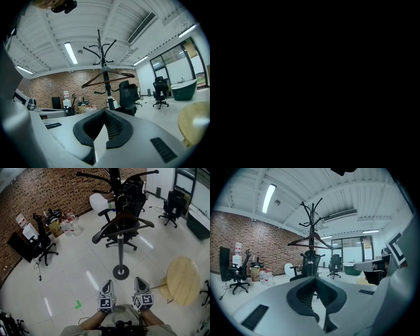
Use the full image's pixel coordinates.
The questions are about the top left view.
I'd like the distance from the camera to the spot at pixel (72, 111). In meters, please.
Approximately 2.320m.
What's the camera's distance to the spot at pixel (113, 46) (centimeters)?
About 302.3cm from the camera.
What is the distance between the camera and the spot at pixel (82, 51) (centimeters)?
Its depth is about 249.1cm.
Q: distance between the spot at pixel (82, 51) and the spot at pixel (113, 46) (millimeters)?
That's roughly 2147mm.
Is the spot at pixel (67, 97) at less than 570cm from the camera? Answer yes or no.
yes
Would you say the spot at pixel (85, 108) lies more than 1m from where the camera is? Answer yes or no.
yes
